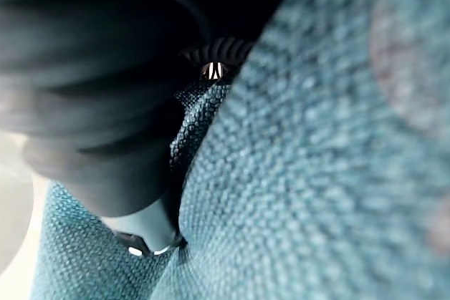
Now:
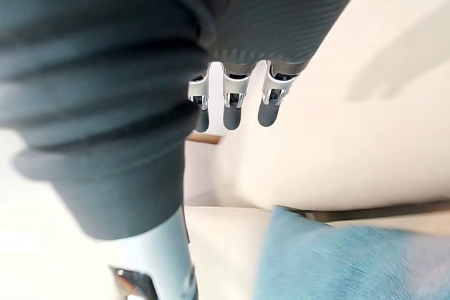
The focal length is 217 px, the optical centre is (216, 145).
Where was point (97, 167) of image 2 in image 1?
moved
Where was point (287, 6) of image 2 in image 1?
moved
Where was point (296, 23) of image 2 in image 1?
moved
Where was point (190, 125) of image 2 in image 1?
on the gripper
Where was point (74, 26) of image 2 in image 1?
on the gripper
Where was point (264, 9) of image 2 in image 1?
moved
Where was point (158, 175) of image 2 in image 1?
on the gripper
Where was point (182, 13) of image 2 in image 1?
on the gripper
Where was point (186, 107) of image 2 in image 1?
on the gripper
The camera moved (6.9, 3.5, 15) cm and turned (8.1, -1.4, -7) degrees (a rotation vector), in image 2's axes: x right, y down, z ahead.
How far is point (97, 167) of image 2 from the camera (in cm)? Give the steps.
Match in image 1: it moved, so can't triangulate
Estimated depth: about 5.2 cm
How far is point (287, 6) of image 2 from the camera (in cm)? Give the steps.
Match in image 1: it moved, so can't triangulate
Estimated depth: about 5.8 cm
